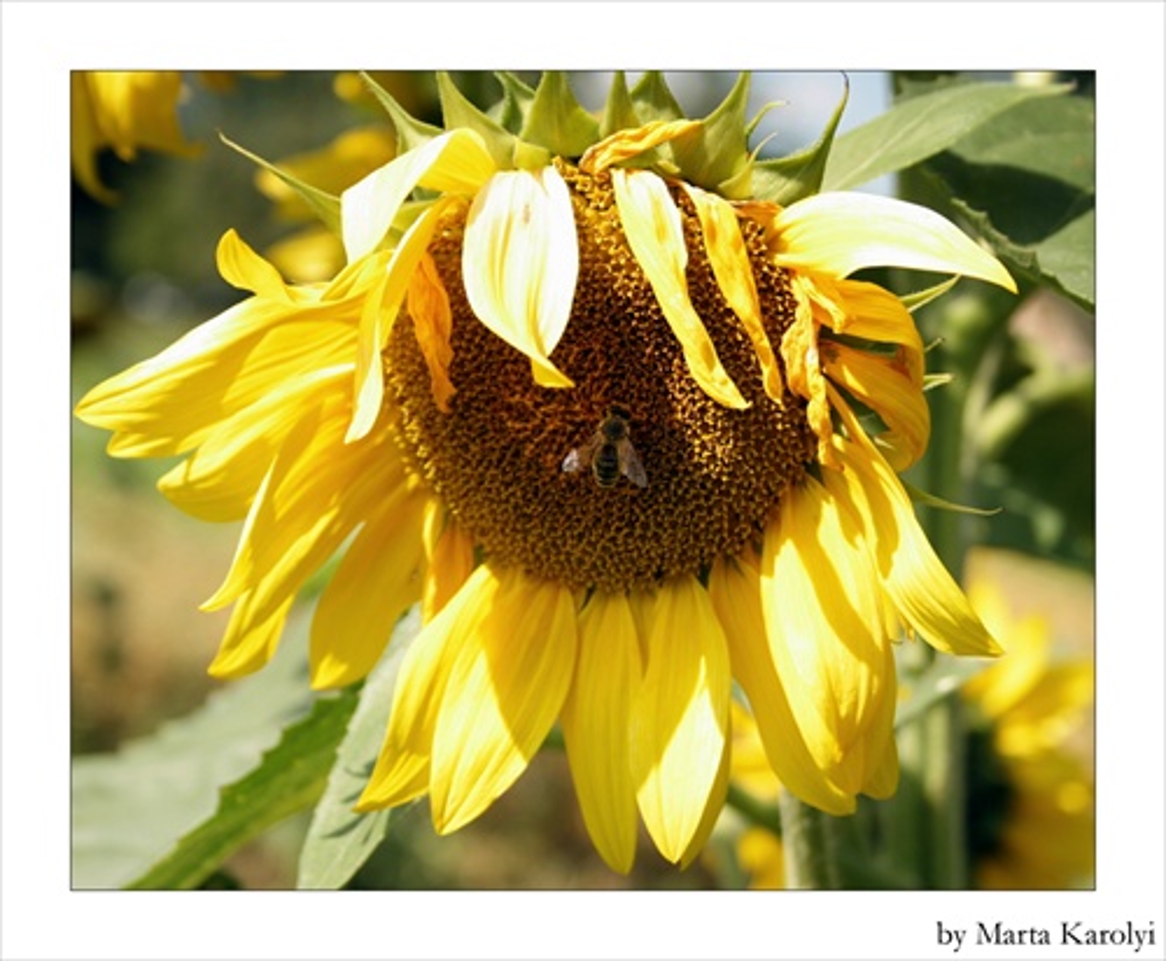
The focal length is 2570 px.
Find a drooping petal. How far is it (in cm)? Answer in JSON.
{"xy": [824, 626], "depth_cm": 62.7}
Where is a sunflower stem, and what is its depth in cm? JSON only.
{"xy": [810, 845], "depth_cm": 70.4}
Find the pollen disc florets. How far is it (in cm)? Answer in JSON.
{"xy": [607, 372], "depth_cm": 64.6}
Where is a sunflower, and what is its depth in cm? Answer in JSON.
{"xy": [577, 460], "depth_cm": 64.8}
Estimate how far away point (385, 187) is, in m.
0.599
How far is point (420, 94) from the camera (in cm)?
88.9
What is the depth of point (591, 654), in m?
0.669
